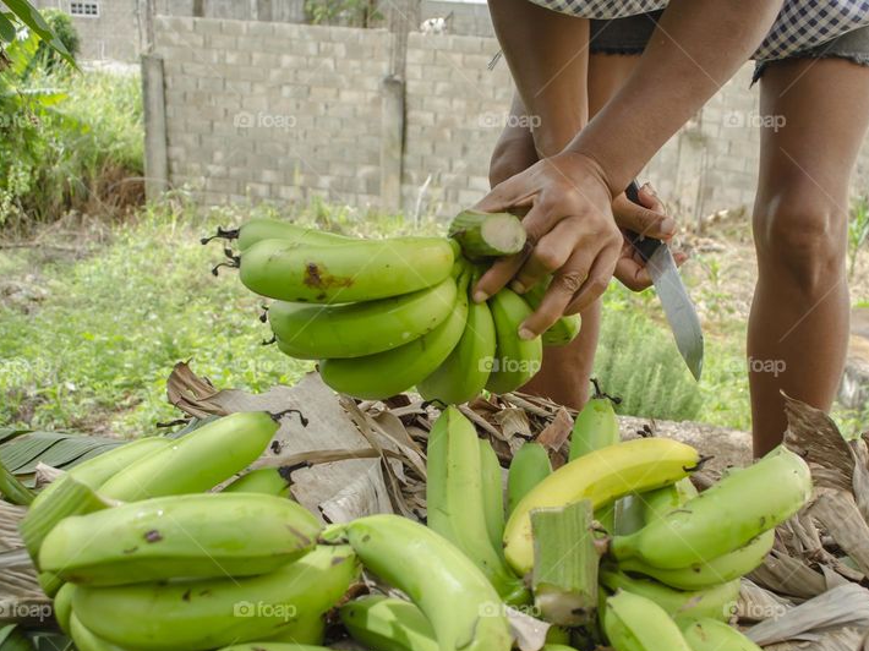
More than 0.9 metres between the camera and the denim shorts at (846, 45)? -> yes
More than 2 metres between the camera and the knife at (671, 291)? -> no
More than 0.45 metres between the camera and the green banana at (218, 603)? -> yes
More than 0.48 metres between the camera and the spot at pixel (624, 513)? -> yes
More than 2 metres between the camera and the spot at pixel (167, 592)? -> no
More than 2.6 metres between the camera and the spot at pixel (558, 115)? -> no
